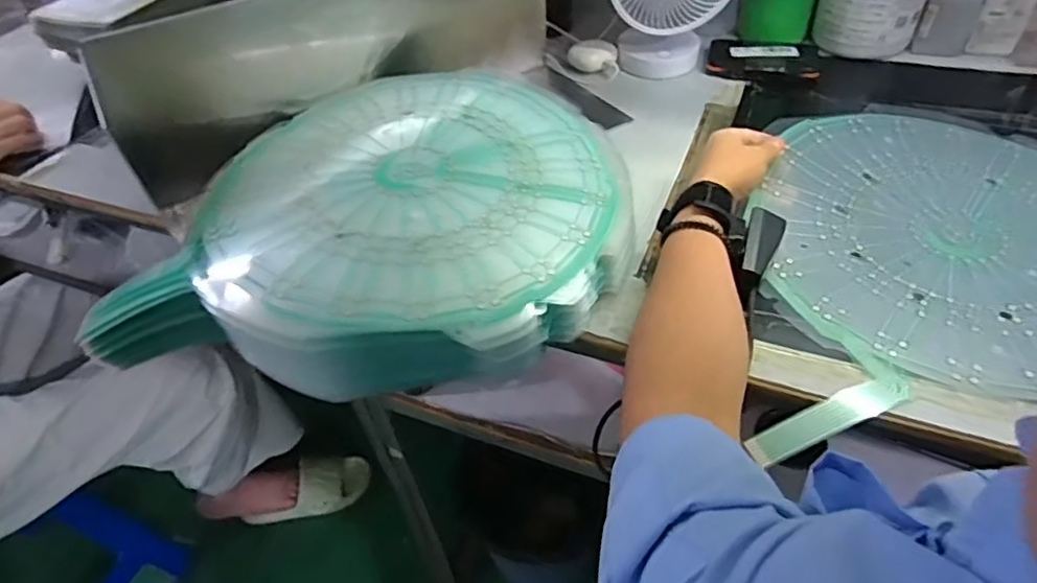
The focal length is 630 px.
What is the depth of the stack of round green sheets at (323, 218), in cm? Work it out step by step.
Endpoints: (77, 335), (635, 245)
True size ≈ 49.4 cm
Size in pixels = sqrt((635 - 77)^2 + (335 - 245)^2) = 565 px
Distance = focal length * true size / size in pixels = 630 * 49.4 / 565 = 55.1 cm
